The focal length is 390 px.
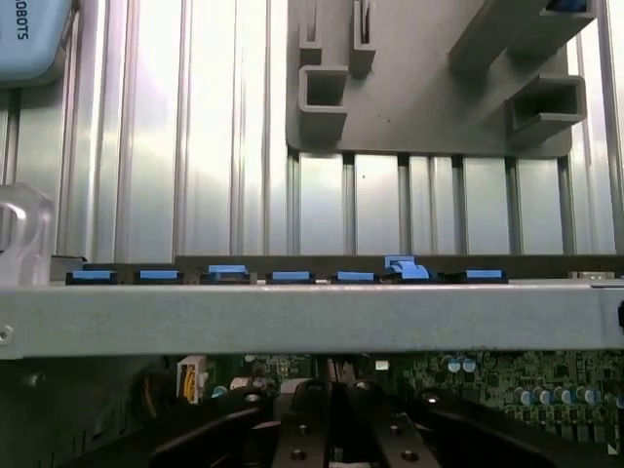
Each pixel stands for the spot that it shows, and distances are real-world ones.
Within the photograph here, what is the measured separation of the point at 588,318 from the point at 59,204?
302 mm

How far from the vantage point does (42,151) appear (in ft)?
0.877

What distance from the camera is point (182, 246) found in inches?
10.45

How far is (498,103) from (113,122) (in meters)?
0.279

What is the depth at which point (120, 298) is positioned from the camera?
0.094 metres

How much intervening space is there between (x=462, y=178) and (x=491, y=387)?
5.63 inches

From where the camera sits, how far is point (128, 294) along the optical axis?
94mm

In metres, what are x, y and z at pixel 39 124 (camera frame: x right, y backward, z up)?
(-0.193, -0.269, 0.081)

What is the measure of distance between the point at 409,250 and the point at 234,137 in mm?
148

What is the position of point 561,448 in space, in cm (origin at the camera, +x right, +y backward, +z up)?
(5.2, -7.8, -4.3)

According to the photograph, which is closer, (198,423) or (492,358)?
(198,423)

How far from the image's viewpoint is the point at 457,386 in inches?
9.50

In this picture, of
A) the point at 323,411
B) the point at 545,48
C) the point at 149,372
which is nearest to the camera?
the point at 323,411

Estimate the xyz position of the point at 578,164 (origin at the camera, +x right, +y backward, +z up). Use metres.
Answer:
(0.199, -0.282, 0.055)

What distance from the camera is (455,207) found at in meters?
0.276

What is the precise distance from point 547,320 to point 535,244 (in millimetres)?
204

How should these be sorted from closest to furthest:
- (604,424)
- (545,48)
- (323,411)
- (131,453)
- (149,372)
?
1. (131,453)
2. (323,411)
3. (149,372)
4. (604,424)
5. (545,48)

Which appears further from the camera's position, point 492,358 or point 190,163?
point 190,163

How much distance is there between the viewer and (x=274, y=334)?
0.310 feet

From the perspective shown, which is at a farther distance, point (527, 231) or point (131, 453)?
point (527, 231)

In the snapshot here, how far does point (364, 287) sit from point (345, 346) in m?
0.015

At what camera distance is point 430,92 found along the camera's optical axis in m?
0.276

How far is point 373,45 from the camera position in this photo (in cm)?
25.0
